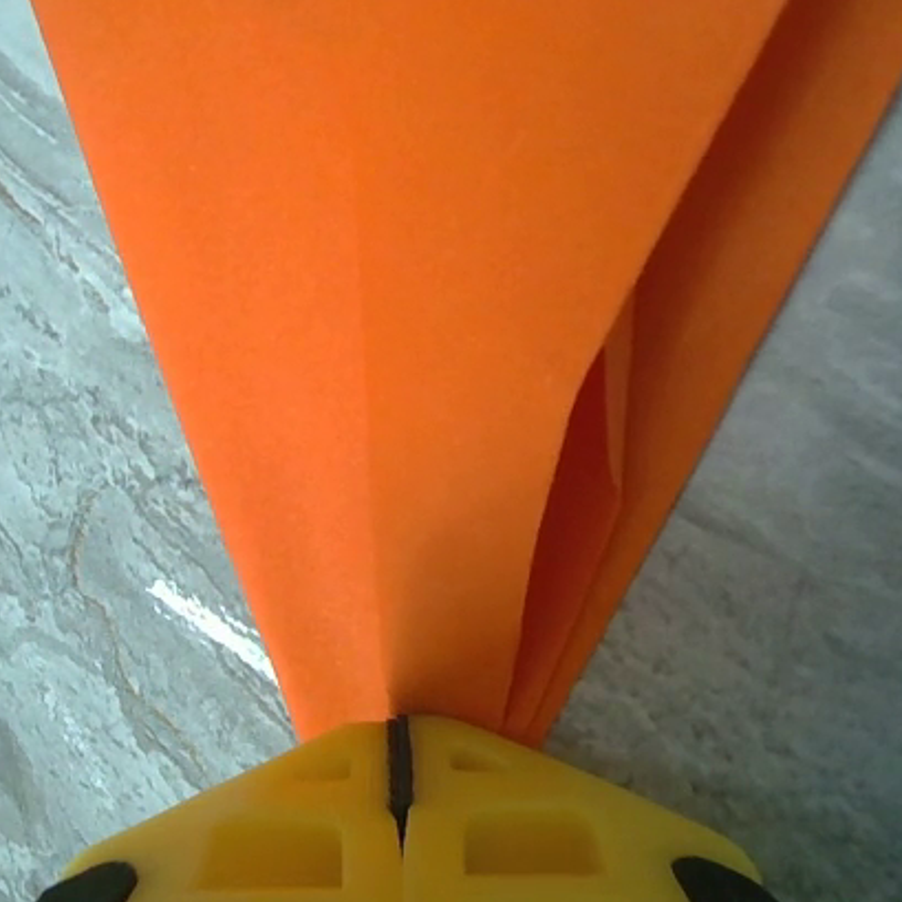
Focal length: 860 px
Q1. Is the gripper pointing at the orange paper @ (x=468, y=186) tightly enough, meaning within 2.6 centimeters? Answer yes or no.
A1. No.

